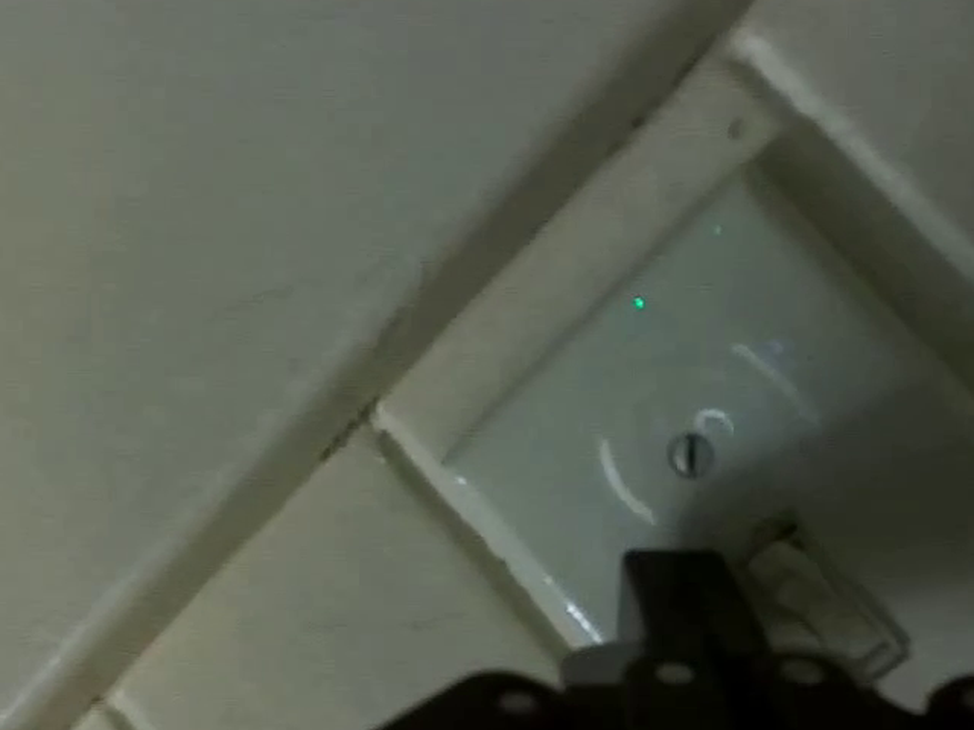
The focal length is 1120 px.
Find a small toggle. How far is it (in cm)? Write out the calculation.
Position in the image: (830, 609)
Opposite edges: (752, 552), (879, 679)
Size in the image = √((879 − 752)² + (679 − 552)²) = 180 px
True size ≈ 2.5 cm
Distance = focal length × true size ÷ size in the image = 1120 × 2.5 ÷ 180 = 15.6 cm
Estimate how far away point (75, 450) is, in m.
0.198
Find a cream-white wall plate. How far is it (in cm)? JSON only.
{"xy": [579, 396], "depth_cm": 17.6}
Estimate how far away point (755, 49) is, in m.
0.164
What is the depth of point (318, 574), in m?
0.202
